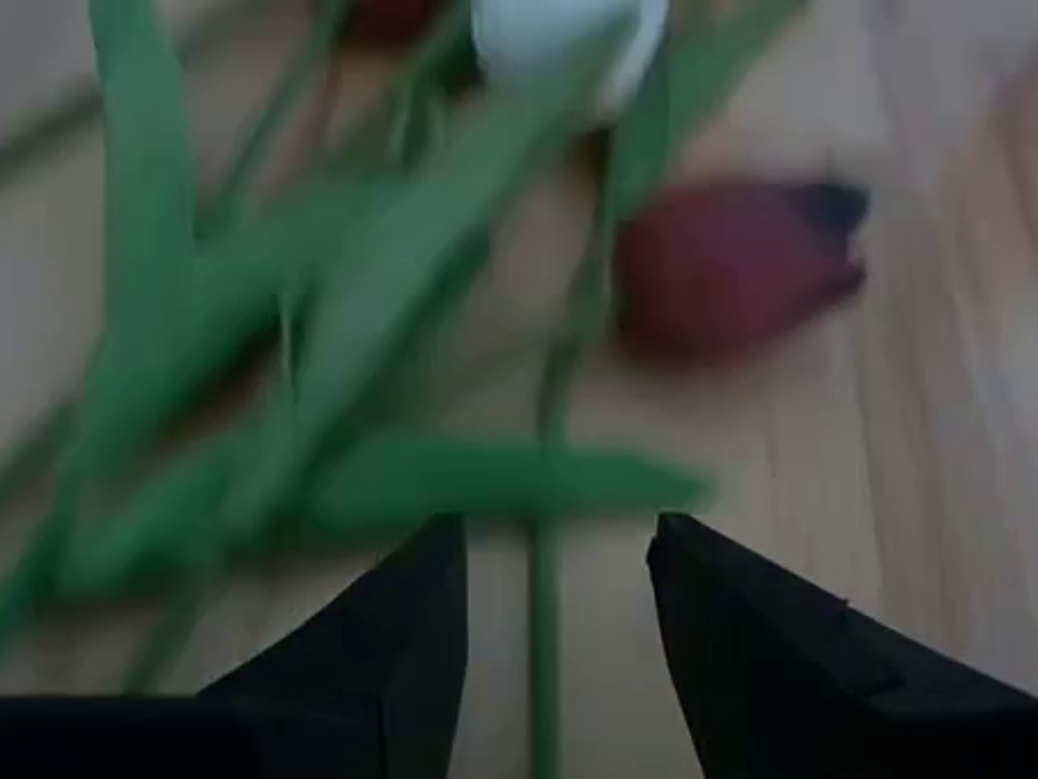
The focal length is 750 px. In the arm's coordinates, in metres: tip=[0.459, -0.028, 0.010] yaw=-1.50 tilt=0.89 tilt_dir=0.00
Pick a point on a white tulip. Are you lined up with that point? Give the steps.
White tulip: at (517, 49)
Spot straight below the gripper: (551, 579)
Offset right in the image ≈ -0.009 m
Offset up in the image ≈ 0.089 m
Image right, in the arm's axes = (cos(yaw), sin(yaw)) = (cos(-1.50), sin(-1.50)) = (0.071, -0.997)
Image up, in the arm's axes = (-sin(yaw), cos(yaw)) = (0.997, 0.071)
Move = offset right × image right + offset up × image up = -0.009 × (0.071, -0.997) + 0.089 × (0.997, 0.071) = (0.088, 0.015) m
Target = tip + move = (0.459, -0.028) + (0.088, 0.015) = (0.547, -0.013) m
Length of the move = √(0.088² + 0.015²) = 0.089 m
Lined up (within 0.02 m)? 0.089 ≥ 0.02, so no
